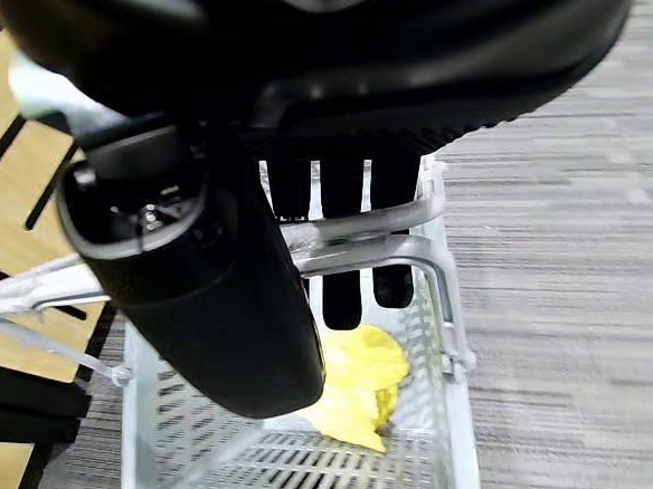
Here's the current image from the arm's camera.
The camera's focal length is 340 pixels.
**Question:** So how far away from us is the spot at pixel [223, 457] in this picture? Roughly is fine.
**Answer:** Its depth is about 0.33 metres.

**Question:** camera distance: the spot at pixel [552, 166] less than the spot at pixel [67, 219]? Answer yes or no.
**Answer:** no

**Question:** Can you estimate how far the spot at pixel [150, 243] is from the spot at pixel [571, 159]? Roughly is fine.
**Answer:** Best guess: 0.97 metres.

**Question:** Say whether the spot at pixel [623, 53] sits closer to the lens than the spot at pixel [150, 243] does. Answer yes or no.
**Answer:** no

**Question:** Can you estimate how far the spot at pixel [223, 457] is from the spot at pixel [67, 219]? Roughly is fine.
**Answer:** Somewhere around 0.37 metres.

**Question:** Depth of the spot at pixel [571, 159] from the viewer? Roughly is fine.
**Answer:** I'd estimate 0.80 metres.

